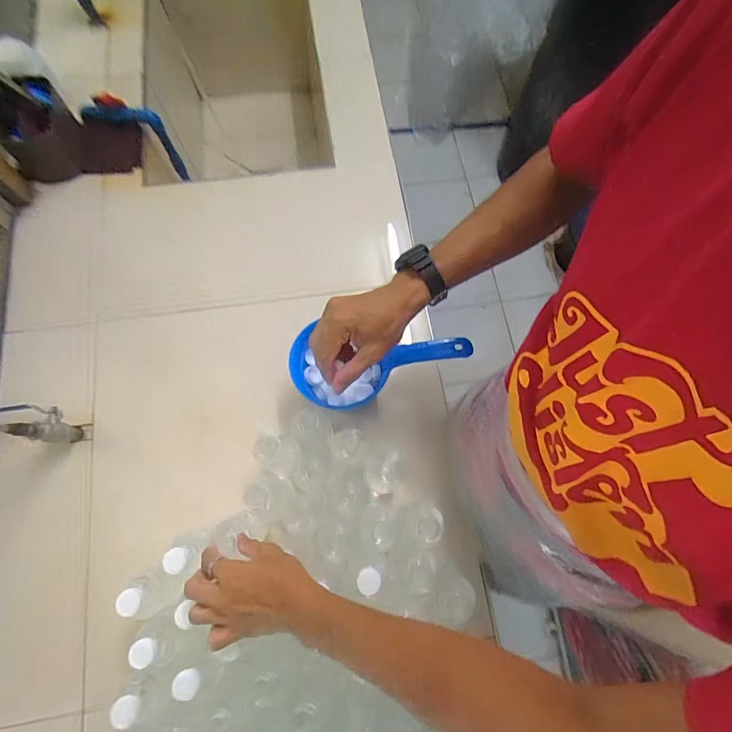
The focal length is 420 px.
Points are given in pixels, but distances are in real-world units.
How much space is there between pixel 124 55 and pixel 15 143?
380 mm

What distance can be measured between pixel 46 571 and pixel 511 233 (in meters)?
0.846

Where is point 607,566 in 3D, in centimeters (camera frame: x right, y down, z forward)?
(20.5, 17.0, 35.3)

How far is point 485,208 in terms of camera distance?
46.3 centimetres

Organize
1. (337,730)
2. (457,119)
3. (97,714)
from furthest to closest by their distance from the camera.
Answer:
(457,119)
(97,714)
(337,730)

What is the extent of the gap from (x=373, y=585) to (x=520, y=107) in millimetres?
1656

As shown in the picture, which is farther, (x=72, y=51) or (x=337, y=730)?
(x=72, y=51)

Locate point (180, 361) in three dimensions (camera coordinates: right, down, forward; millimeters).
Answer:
(-335, -9, 750)

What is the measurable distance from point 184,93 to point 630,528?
55.67 inches

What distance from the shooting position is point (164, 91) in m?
1.081

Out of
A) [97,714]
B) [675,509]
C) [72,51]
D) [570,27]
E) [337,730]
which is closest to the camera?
[675,509]

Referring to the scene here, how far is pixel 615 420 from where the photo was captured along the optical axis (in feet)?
0.920

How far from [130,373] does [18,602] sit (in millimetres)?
387

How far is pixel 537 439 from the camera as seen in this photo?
386 mm

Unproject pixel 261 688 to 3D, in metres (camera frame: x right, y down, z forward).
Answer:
(-0.116, 0.359, 0.463)

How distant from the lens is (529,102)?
148.3 centimetres

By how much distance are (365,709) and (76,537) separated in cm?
52.3

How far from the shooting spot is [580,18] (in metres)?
1.270

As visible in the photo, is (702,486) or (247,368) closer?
(702,486)

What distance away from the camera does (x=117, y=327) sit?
76.3cm

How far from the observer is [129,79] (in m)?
0.971

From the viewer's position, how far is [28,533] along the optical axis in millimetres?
679

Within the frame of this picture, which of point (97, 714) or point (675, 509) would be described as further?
point (97, 714)
